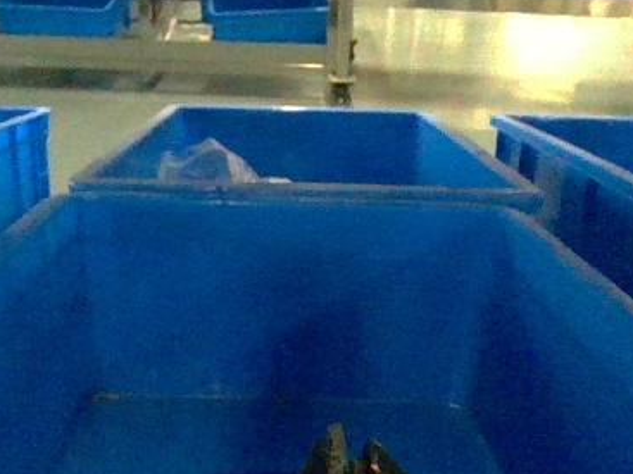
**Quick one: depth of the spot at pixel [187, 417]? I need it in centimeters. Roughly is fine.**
49 cm, roughly.

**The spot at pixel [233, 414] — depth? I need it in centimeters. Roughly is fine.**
50 cm.

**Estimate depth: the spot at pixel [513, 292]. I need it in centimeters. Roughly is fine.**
About 44 cm from the camera.

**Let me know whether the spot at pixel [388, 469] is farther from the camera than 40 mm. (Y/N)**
Y

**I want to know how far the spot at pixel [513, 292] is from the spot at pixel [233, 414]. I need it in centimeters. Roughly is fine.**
It's about 21 cm.

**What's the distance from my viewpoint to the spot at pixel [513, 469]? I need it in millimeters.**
Depth: 419 mm.

